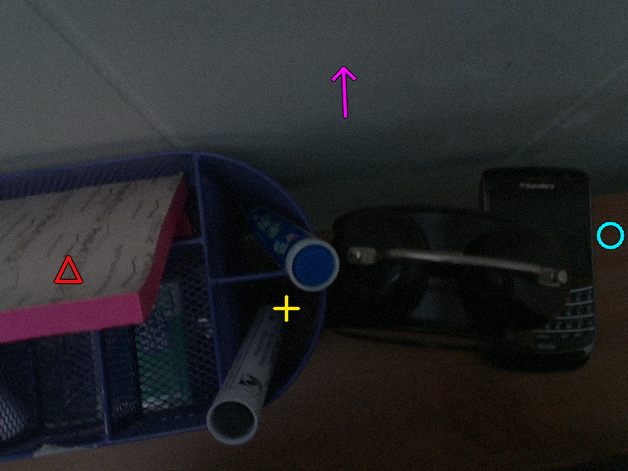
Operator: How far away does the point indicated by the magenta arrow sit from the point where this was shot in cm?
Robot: 19.8 cm
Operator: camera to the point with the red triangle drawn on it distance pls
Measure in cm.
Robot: 20.3 cm
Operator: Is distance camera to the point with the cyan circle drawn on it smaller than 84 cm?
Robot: yes
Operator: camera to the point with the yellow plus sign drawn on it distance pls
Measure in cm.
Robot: 29.8 cm
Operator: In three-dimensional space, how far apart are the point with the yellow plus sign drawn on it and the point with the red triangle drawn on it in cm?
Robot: 12.0 cm
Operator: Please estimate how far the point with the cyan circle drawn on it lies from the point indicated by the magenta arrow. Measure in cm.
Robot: 21.9 cm
